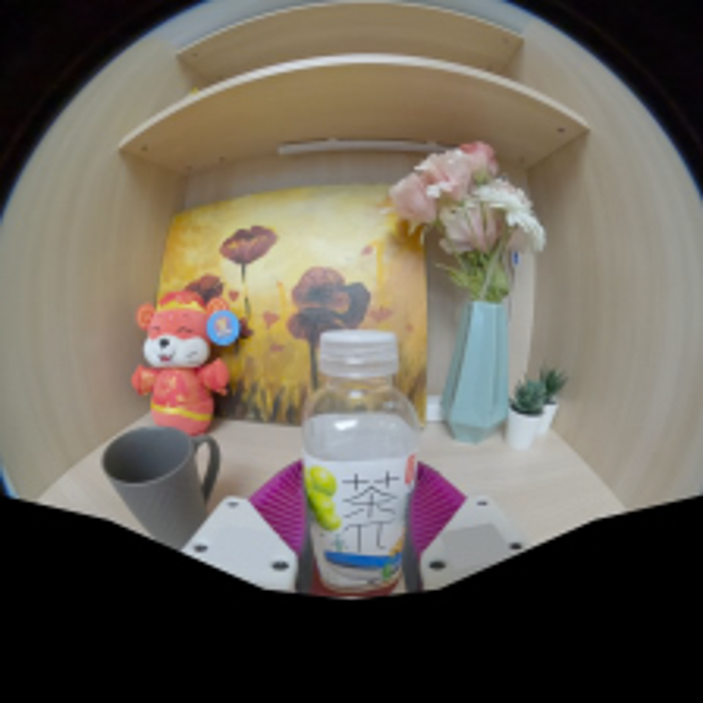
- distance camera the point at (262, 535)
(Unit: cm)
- 7.5 centimeters.
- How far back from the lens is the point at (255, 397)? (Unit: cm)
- 41.6 centimeters.
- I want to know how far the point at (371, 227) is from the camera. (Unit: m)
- 0.399 meters.
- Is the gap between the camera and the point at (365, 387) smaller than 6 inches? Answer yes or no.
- Yes.
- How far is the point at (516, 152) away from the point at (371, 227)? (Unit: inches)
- 13.0 inches.
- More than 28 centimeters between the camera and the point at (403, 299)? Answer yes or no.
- Yes.
